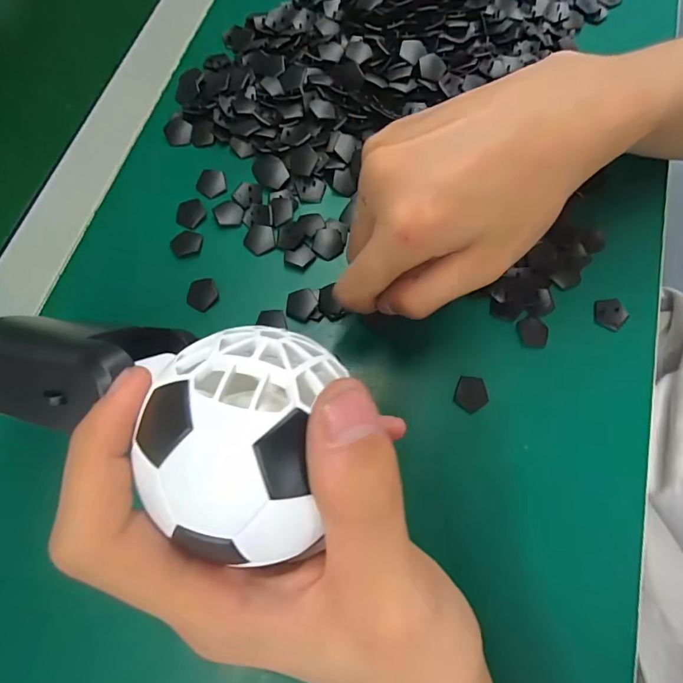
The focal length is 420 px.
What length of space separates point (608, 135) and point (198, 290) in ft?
0.699

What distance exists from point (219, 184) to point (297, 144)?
5.6 cm

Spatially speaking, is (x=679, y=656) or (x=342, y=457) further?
(x=679, y=656)

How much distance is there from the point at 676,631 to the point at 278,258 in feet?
1.127

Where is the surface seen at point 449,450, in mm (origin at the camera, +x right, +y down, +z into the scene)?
(57, 58, 220)

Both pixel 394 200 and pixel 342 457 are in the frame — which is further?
pixel 394 200

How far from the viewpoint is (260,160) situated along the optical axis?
272 mm

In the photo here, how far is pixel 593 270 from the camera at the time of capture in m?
0.255

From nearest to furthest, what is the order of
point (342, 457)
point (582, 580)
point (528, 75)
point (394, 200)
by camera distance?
point (342, 457)
point (394, 200)
point (528, 75)
point (582, 580)

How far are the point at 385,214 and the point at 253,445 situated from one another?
0.105 meters

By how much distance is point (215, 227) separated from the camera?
0.848ft

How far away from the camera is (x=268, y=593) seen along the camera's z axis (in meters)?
0.105

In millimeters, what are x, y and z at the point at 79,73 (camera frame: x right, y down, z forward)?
(-625, -639, 993)

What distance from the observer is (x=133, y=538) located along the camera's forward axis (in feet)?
0.314

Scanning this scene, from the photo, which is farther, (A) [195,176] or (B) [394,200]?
(A) [195,176]

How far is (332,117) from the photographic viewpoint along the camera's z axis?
27.0 cm

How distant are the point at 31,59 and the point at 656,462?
4.369ft

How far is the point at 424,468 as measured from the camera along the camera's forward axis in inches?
8.53

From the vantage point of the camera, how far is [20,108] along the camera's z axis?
38.02 inches

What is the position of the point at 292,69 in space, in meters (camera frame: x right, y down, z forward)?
(-0.033, -0.185, 0.283)

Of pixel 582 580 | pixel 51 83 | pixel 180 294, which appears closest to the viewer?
pixel 582 580

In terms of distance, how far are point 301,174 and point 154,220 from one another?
0.099 m

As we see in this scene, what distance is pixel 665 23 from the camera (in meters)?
0.792
